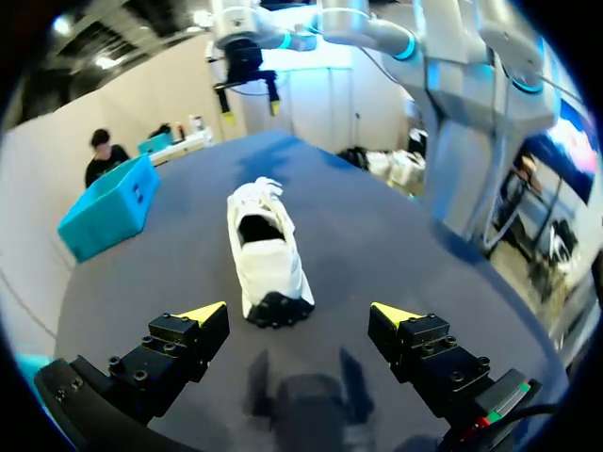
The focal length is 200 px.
[INFO] point <300, 64> distance from viewpoint: 1.24 m
[INFO] point <302, 106> distance from viewpoint: 1.98 m
[INFO] camera distance point <382, 138> minus point <369, 266>: 2.20 m
[INFO] distant one of point <330, 68>, point <221, 140>: point <221, 140>
[INFO] point <398, 336> camera range: 0.07 m
